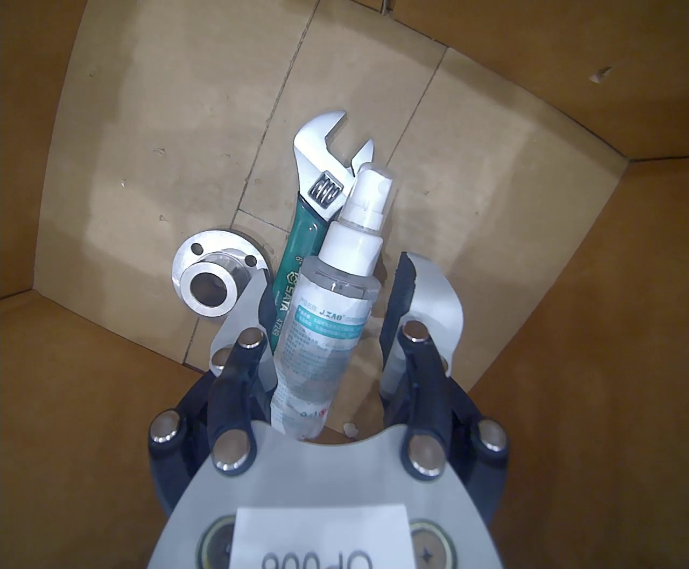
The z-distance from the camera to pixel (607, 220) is 0.119m.
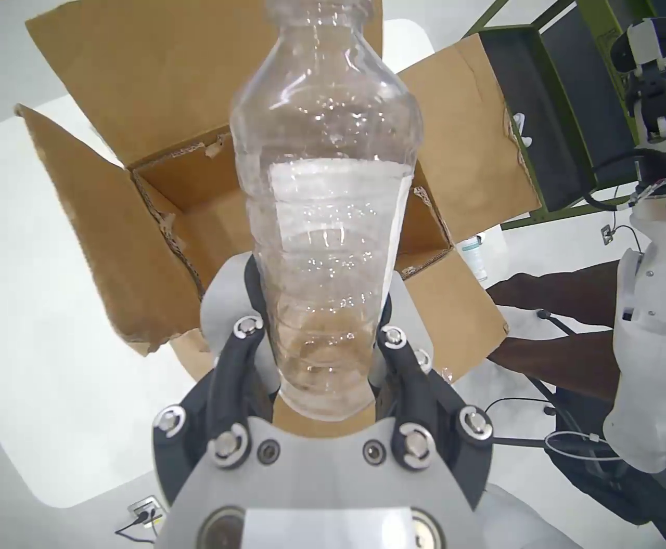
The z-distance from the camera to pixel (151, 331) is 0.152m.
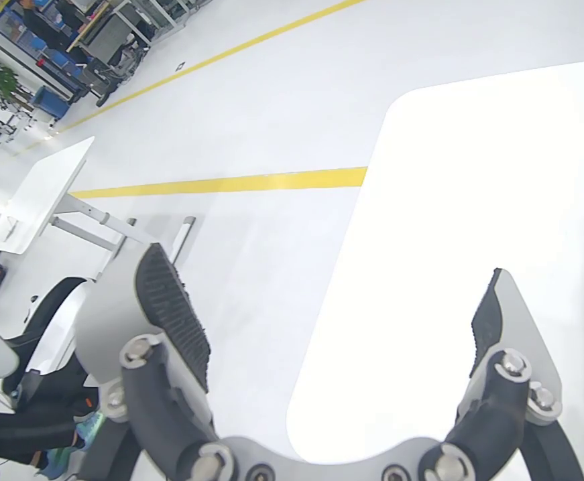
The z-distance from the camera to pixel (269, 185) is 1.689m.
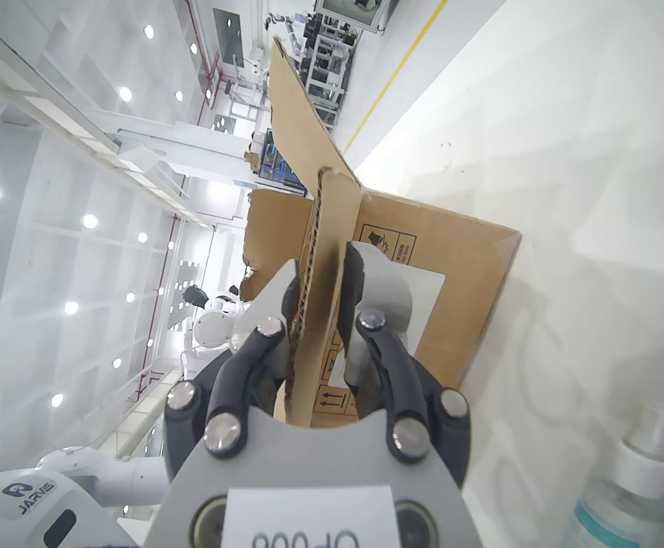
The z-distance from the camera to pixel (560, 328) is 0.172m.
